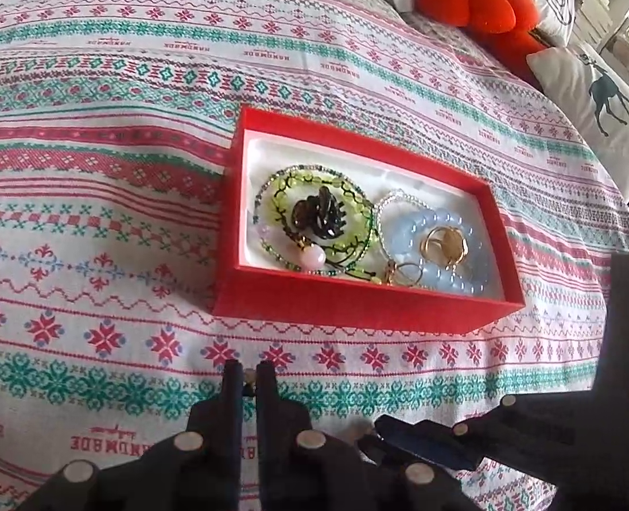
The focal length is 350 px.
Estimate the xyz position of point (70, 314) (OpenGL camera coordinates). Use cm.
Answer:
(-10.5, -2.4, -12.5)

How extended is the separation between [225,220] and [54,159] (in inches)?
4.18

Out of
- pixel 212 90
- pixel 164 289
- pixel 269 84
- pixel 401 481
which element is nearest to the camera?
pixel 401 481

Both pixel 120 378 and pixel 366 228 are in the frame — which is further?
pixel 366 228

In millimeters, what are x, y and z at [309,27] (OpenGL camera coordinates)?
(6, 234, -309)

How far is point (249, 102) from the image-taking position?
23.1 cm

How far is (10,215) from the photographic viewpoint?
127mm

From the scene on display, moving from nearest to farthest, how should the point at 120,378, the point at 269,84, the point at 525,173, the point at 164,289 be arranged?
1. the point at 120,378
2. the point at 164,289
3. the point at 269,84
4. the point at 525,173

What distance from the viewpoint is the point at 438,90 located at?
0.368 metres

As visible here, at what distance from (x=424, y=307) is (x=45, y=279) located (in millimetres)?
183

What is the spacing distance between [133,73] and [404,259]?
0.213 metres

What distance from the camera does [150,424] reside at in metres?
0.125

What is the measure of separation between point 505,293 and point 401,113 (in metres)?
0.196

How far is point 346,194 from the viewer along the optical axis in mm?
186

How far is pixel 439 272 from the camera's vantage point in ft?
0.601

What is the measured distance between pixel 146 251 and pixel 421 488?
15.0cm

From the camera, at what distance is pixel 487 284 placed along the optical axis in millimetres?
205

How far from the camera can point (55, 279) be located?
4.99 inches

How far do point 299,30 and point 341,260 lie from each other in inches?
10.58

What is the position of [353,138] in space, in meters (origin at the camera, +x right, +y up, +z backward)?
(0.024, 0.065, -0.191)

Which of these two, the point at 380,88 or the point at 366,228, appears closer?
the point at 366,228

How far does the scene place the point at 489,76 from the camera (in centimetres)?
42.4
